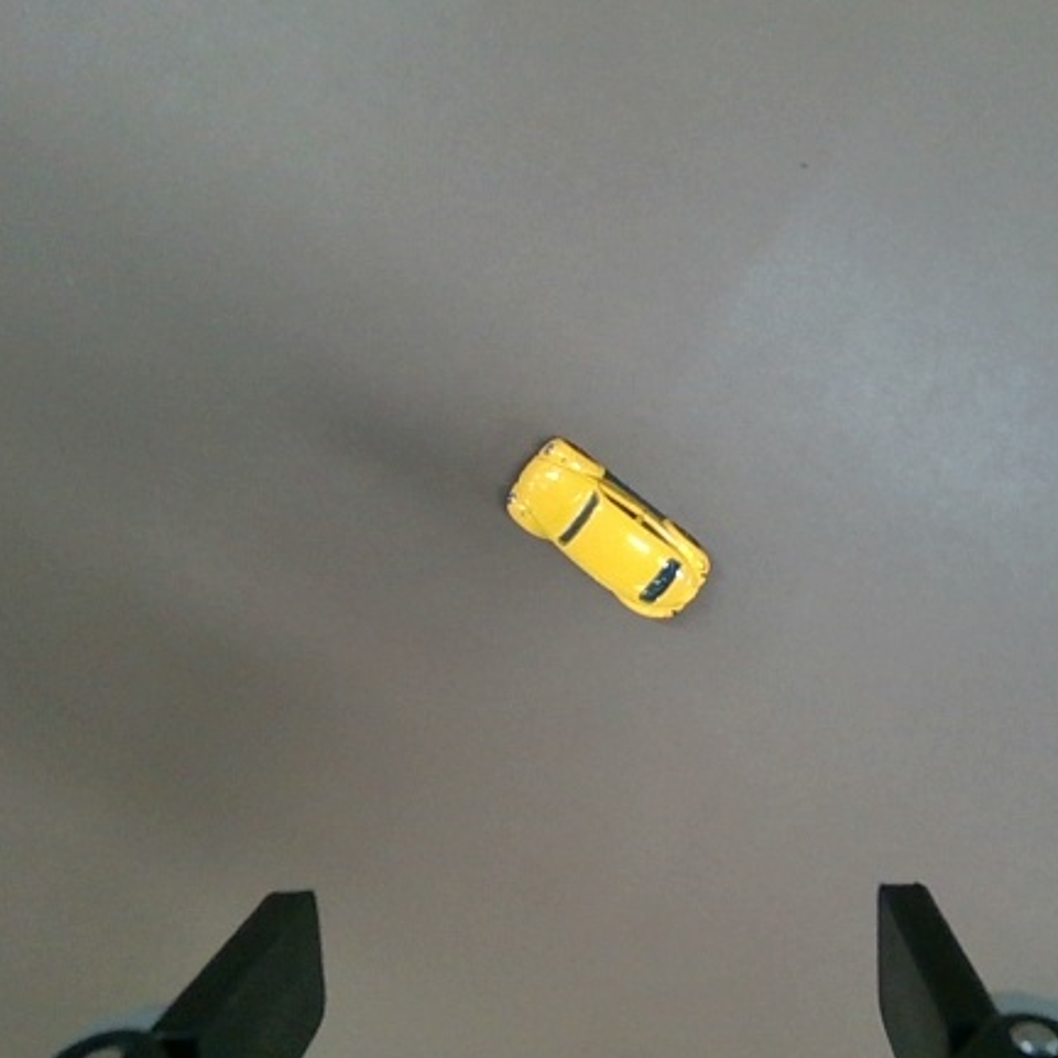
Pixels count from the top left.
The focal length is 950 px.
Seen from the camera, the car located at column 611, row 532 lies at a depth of 0.443 m.
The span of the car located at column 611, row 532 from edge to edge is 0.043 m.
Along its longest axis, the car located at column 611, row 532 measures 0.102 m.
